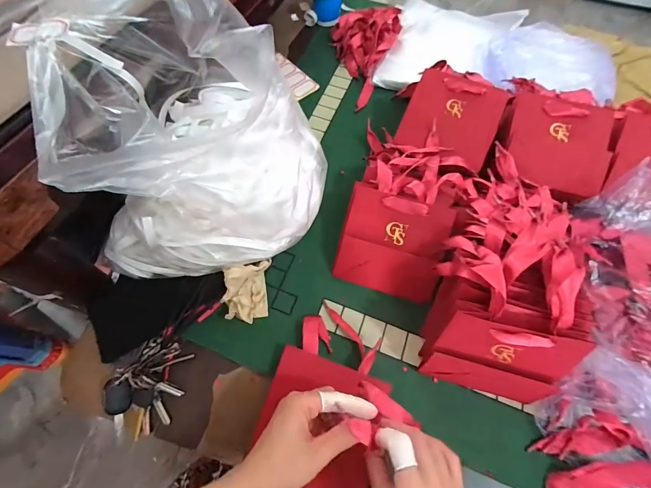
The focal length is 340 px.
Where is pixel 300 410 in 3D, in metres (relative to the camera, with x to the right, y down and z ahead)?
(-0.025, 0.158, 0.332)

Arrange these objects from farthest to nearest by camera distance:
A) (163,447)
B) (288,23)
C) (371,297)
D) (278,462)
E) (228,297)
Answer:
(163,447) > (288,23) > (371,297) > (228,297) > (278,462)

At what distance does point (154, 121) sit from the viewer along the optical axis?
32.3 centimetres

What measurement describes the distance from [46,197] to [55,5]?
0.190 meters

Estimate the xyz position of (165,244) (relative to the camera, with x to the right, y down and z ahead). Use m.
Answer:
(-0.182, 0.000, 0.374)

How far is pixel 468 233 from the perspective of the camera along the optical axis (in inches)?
17.59

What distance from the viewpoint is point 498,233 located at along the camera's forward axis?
15.92 inches

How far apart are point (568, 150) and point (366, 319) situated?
400 millimetres

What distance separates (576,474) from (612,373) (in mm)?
129

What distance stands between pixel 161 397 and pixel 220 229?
0.769 ft

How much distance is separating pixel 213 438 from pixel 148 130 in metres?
0.364

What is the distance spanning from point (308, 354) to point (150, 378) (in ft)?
0.643

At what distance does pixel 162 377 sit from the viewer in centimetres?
43.0

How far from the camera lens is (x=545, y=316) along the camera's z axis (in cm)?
37.4

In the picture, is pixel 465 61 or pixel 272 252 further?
pixel 465 61

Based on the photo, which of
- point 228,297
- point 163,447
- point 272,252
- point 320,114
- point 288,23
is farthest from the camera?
point 163,447

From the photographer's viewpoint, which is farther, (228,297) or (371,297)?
(371,297)

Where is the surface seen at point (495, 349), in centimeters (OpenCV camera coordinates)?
(18.8, 11.6, 39.6)

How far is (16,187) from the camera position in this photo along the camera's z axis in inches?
11.88

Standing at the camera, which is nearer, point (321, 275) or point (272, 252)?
point (272, 252)

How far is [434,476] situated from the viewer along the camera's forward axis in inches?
12.38

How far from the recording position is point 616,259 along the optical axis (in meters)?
0.479

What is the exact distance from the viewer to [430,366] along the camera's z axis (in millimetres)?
434
